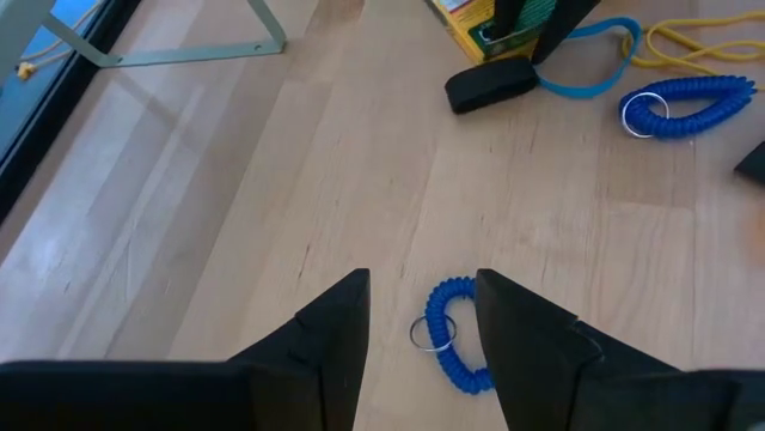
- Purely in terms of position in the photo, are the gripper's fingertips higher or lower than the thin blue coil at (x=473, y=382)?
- Higher.
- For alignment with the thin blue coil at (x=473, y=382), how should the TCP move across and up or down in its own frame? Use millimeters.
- Right 33 mm and down 83 mm.
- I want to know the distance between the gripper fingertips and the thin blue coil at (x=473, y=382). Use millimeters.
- Roughly 104 mm.
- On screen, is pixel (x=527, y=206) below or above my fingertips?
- Above.
